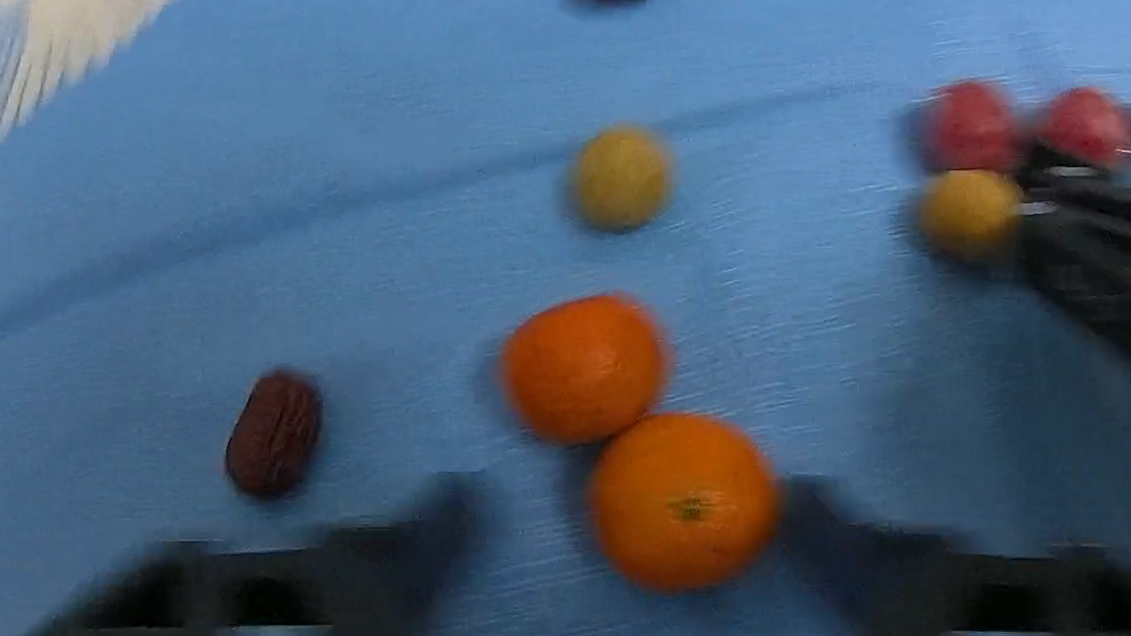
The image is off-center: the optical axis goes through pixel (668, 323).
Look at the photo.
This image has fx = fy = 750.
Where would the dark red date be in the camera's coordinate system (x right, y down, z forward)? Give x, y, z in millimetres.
[-85, 29, 157]

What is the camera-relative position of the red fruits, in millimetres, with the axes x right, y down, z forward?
[95, -52, 197]

